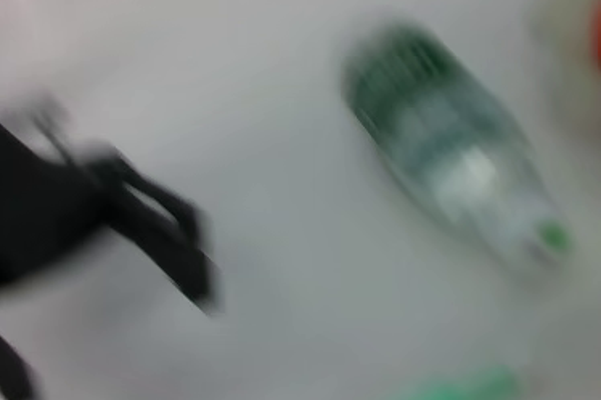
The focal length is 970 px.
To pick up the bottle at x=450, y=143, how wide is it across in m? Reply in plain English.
Edge to edge, the bottle at x=450, y=143 spans 0.058 meters.

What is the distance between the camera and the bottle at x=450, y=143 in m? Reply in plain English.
Relative to the camera, the bottle at x=450, y=143 sits at a depth of 0.428 meters.

